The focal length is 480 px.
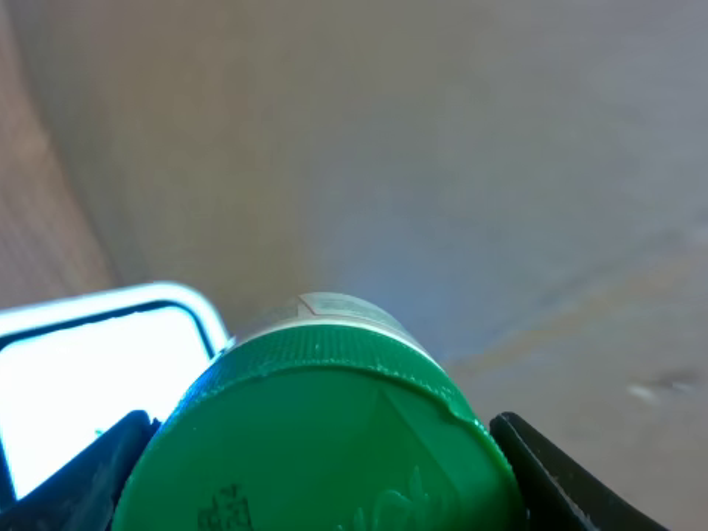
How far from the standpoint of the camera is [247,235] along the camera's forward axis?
0.263m

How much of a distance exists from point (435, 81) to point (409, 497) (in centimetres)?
17.9

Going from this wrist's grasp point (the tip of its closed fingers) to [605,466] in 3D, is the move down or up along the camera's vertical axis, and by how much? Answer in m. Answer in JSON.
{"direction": "down", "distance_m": 0.041}

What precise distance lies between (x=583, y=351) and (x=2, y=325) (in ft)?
0.693

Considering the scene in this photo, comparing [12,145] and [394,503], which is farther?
[12,145]

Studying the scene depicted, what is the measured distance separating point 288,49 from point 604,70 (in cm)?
14.9

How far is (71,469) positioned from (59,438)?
0.352 ft

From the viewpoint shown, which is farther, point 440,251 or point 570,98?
point 440,251

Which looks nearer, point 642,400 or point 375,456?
point 375,456

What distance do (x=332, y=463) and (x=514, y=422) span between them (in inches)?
1.45

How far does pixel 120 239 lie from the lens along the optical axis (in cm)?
31.4

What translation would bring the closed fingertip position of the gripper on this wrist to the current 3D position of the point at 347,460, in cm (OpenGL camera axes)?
(0.2, 0.6, 2.5)

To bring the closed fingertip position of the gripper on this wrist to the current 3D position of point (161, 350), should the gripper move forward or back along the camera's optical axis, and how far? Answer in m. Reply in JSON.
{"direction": "forward", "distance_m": 0.095}

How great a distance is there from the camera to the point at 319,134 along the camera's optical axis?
0.237m

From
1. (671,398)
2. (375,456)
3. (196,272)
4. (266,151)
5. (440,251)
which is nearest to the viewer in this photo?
(375,456)

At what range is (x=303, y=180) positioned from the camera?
243 mm

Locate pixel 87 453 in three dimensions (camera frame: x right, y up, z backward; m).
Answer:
(-0.042, -0.030, -0.073)

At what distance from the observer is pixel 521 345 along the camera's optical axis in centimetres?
19.4

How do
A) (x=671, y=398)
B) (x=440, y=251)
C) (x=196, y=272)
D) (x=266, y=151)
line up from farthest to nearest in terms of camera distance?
(x=196, y=272)
(x=266, y=151)
(x=440, y=251)
(x=671, y=398)

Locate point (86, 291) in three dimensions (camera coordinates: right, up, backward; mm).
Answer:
(-157, -15, -273)

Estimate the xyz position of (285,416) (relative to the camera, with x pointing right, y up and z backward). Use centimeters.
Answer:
(-1.0, -2.2, -6.9)

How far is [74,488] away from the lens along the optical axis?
6.4 centimetres

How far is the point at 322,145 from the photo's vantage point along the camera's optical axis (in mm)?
237

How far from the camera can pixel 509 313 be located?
7.68 inches

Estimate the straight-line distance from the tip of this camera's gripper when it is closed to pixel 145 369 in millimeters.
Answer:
117

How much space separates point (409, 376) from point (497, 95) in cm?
15.7

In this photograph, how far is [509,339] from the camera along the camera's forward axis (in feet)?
0.642
